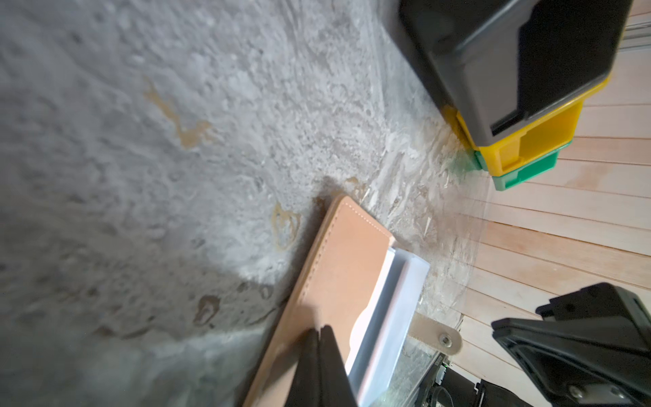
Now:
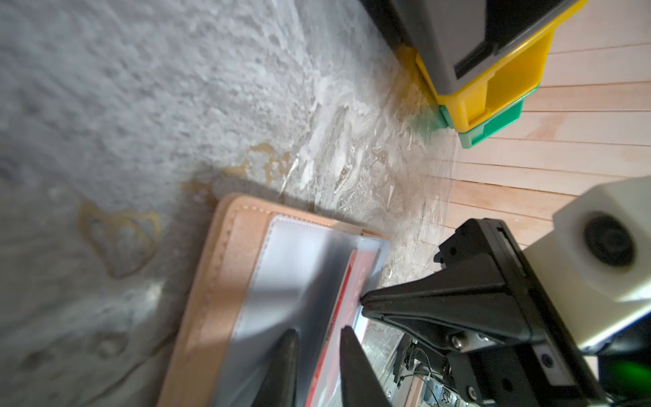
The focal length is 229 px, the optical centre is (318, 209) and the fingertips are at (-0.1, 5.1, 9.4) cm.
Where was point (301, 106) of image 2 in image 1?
[376, 153]
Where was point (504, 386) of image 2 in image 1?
out of view
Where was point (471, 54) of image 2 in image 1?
[506, 118]
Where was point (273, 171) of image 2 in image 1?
[355, 196]
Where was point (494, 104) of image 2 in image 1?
[527, 155]
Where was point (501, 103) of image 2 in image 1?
[535, 154]
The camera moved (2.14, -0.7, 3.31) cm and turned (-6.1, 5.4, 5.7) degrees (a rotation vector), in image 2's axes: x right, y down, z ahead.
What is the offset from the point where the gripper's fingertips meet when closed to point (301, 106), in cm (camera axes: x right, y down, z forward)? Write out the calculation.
Match in image 1: (376, 153)
Lens distortion: small
Corrected for the turn = (376, 153) rotated by (6.1, -5.4, -5.7) degrees = (348, 123)
Shift in x = 348 - 301 = 47 px
Pixels from centre = 348 - 318 = 30 px
Depth = (focal length · move right - pixels from centre · move ahead) / shift = (229 · 2.14 - 30 · 3.31) / 47 = (490.06 - 99.3) / 47 = 390.76 / 47 = 8.3 cm
Right of the camera ≈ -0.6 cm
Down from the camera ≈ -3.5 cm
From the fingertips = (right, down, depth) - fingertips = (-0.6, -3.5, 8.3) - (-0.1, 5.1, 9.4) = (-0.5, -8.6, -1.1) cm
Between the fingers? no
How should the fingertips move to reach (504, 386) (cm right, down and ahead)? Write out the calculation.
Match in image 1: out of view, so can't triangulate
Depth ≈ 13.6 cm
Right of the camera ≈ 11.2 cm
Down from the camera ≈ 9.8 cm
From the fingertips = (right, down, depth) - fingertips = (11.2, 9.8, 13.6) - (-0.1, 5.1, 9.4) = (11.3, 4.7, 4.2) cm
Between the fingers? no
